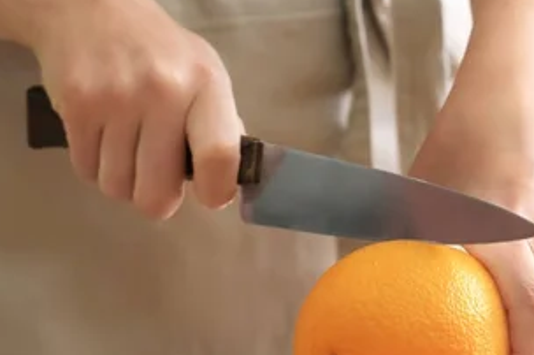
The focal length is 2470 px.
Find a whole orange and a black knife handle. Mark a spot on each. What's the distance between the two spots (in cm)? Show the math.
Whole orange: pixel (403, 345), depth ≈ 99.0 cm
Black knife handle: pixel (55, 136), depth ≈ 106.0 cm
Difference in the image plane ≈ 17.0 cm
Depth difference = 106.0 - 99.0 = 7.0 cm
Distance = sqrt(difference in the image plane^2 + depth difference^2) = sqrt(17.0^2 + 7.0^2) = 18.4 cm
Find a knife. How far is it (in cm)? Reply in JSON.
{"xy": [332, 192], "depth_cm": 100.9}
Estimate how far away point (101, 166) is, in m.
1.02
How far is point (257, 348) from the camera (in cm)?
117.5
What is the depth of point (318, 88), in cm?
117.7
